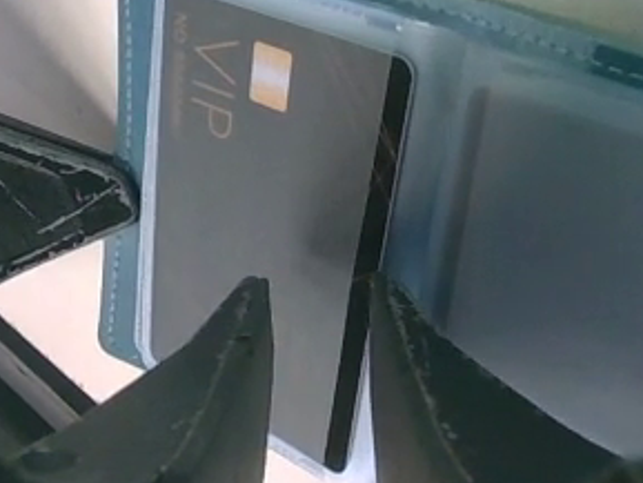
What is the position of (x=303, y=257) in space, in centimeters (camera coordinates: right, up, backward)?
(-0.3, -0.3, -16.2)

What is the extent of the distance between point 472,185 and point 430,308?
0.080ft

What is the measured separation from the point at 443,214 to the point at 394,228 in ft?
0.033

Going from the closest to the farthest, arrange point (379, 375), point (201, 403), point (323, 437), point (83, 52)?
1. point (201, 403)
2. point (379, 375)
3. point (323, 437)
4. point (83, 52)

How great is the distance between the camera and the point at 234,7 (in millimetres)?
153

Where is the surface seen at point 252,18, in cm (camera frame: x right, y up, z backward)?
(-1.2, 3.9, -15.1)

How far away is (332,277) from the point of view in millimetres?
159

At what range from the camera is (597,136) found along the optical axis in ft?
0.399

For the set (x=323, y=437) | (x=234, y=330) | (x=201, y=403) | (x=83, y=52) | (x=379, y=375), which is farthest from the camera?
(x=83, y=52)

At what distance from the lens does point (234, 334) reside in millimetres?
114

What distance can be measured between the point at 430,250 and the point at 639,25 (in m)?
0.048

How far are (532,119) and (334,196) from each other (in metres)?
0.040

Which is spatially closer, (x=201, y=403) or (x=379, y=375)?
(x=201, y=403)

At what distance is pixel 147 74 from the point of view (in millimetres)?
177

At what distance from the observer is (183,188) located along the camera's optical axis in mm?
176

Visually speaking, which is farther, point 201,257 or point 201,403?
point 201,257

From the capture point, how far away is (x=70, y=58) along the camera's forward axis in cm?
20.1

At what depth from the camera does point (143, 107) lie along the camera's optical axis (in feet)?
0.596

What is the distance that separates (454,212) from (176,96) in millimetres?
63

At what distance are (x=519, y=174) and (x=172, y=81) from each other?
7.4 cm

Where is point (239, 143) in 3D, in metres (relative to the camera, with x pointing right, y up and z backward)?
(-0.015, 0.019, -0.163)

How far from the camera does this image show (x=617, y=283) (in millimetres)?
125
